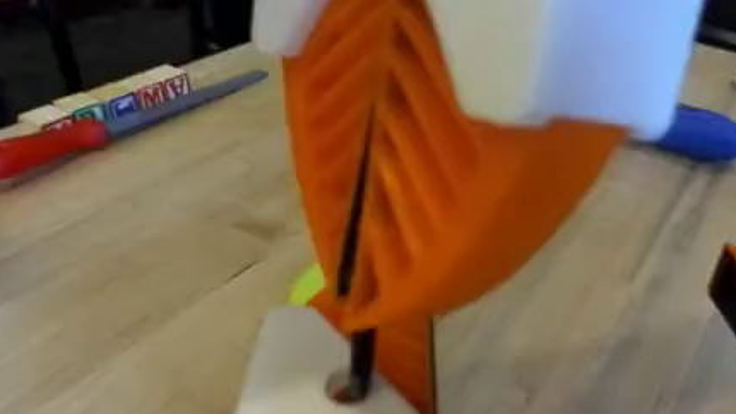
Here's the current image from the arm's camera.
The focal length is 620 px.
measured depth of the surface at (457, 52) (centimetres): 10
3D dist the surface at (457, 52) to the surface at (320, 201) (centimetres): 7
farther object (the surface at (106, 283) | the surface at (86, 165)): surface at (86, 165)
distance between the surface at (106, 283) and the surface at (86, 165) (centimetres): 16
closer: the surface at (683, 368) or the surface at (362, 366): surface at (362, 366)
